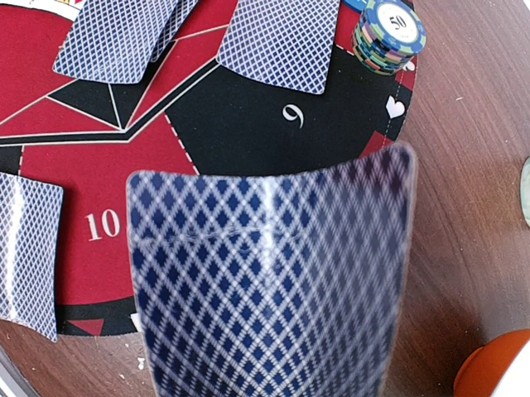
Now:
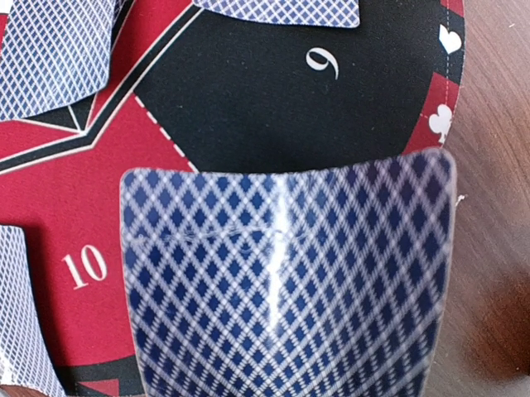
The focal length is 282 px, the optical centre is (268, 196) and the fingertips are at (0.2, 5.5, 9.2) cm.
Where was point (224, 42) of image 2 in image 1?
[231, 90]
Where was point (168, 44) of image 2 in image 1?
[193, 83]
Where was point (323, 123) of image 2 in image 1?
[286, 156]
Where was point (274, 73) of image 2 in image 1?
[260, 117]
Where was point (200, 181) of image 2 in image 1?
[201, 184]
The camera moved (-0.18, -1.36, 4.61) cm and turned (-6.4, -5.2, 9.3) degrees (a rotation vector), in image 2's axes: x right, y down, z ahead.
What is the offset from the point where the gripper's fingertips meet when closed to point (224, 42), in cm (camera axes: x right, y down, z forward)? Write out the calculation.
Same point in image 1: (231, 90)
Lens distortion: too large to triangulate
Depth by eye ≈ 8.7 cm
Right of the camera ≈ -1.5 cm
Down from the camera ≈ -5.3 cm
From the fingertips = (right, down, depth) - fingertips = (-1.5, -5.3, 8.7) - (0.2, 5.5, 9.2) = (-1.7, -10.8, -0.5) cm
Would closing now pinch that exact spot? no
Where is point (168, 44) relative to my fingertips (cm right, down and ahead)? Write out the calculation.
Same point in image 1: (193, 83)
Lens distortion: too large to triangulate
Depth by eye ≈ 8.5 cm
Right of the camera ≈ -3.5 cm
Down from the camera ≈ -5.4 cm
From the fingertips = (right, down, depth) - fingertips = (-3.5, -5.4, 8.5) - (0.2, 5.5, 9.2) = (-3.7, -10.9, -0.7) cm
Would closing now pinch that exact spot? no
